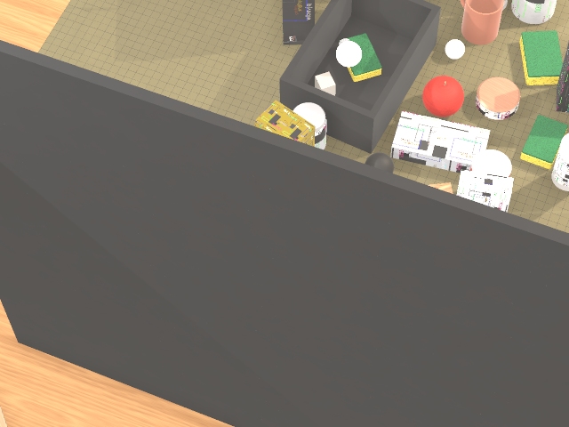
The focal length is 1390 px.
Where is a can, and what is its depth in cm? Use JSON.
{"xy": [497, 98], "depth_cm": 272.5}
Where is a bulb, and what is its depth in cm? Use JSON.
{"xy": [348, 52], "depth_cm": 271.4}
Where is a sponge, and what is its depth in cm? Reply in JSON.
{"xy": [366, 61], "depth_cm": 278.0}
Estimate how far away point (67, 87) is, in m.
2.203
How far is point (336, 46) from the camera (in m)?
2.834
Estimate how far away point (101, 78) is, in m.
2.163
